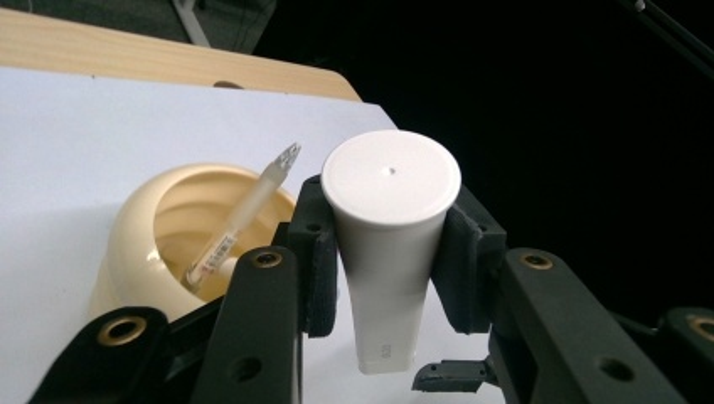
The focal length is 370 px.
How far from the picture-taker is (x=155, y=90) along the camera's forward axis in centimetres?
32.7

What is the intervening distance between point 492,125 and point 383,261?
892 millimetres

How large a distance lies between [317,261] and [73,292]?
0.195 meters

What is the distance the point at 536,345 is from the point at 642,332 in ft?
0.085

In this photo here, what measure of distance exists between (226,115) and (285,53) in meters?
1.070

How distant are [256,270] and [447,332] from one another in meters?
0.326

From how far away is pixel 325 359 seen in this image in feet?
0.872

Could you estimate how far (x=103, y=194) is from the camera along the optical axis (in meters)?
0.244

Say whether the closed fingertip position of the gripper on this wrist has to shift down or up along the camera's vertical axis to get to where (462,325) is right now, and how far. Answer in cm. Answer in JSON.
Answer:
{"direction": "down", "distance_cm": 2.4}

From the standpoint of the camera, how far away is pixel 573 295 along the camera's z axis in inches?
2.56

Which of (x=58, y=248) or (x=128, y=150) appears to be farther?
(x=128, y=150)

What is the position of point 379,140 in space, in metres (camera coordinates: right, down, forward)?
(0.007, -0.017, 0.100)

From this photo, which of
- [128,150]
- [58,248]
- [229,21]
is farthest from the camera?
[229,21]

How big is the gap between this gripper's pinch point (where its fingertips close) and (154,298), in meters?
0.096

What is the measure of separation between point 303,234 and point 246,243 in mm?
155

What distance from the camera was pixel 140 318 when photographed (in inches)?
2.44

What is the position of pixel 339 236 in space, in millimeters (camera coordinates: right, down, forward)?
(-4, 9, 93)

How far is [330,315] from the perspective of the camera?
8.9 centimetres

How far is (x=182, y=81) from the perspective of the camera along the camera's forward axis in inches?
15.03

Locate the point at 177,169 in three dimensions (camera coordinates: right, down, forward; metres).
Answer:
(-0.085, -0.015, 0.173)

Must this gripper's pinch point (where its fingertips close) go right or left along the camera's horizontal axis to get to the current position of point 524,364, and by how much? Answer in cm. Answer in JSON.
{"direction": "right", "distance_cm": 2.3}

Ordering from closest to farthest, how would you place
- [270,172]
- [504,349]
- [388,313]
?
[504,349], [388,313], [270,172]

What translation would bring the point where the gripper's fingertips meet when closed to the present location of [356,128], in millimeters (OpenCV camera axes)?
(-9, -103, 374)

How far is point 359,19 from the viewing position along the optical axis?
3.675 ft

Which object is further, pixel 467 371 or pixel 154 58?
pixel 154 58

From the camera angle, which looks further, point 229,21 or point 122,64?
point 229,21

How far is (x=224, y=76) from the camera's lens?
0.427 meters
